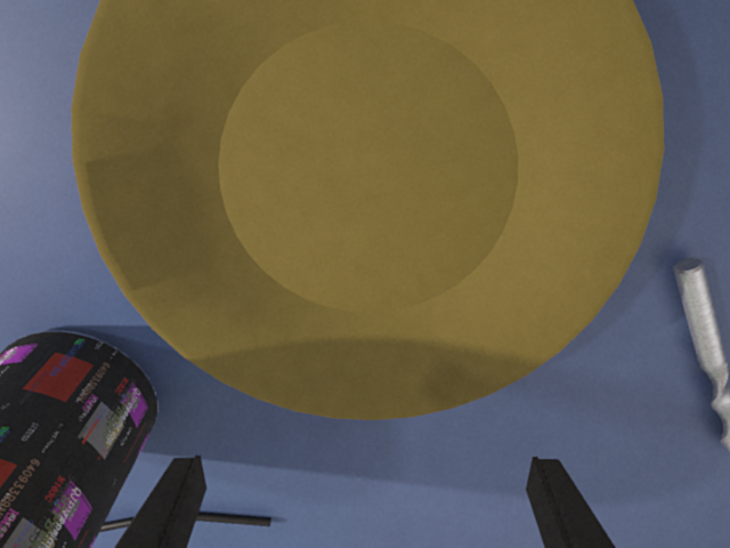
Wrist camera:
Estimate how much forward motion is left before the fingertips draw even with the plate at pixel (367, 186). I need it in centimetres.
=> 8.3 centimetres.
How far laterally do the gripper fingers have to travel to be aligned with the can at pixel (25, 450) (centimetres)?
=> Left: 11.5 centimetres.
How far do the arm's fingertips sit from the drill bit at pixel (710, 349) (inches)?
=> 6.6 inches.
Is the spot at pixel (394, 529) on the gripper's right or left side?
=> Right.
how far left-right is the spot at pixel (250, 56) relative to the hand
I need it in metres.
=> Left: 0.039 metres.
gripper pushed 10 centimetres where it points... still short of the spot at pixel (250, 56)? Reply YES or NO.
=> NO.
